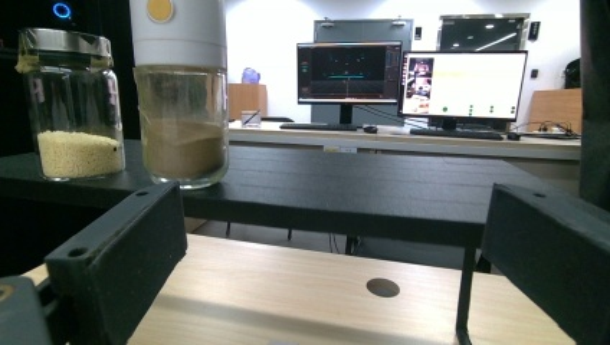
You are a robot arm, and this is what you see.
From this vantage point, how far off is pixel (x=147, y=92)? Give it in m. About 0.193 m.
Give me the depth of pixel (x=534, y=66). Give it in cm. About 389.4 cm.
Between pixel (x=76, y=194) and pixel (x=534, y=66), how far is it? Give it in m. About 4.962 m.
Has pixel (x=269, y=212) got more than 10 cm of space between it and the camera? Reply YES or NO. YES.
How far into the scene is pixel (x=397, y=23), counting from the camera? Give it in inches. About 160.5 in.
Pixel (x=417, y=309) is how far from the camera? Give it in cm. About 42.7 cm.
